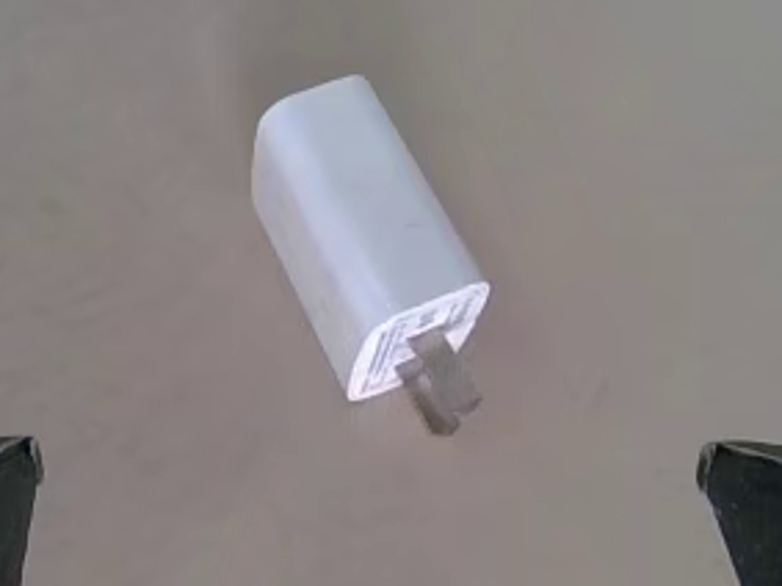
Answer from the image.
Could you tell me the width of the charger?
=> It measures about 3.4 centimetres.
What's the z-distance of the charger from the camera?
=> That's 19.6 centimetres.
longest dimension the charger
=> About 6.9 centimetres, I think.
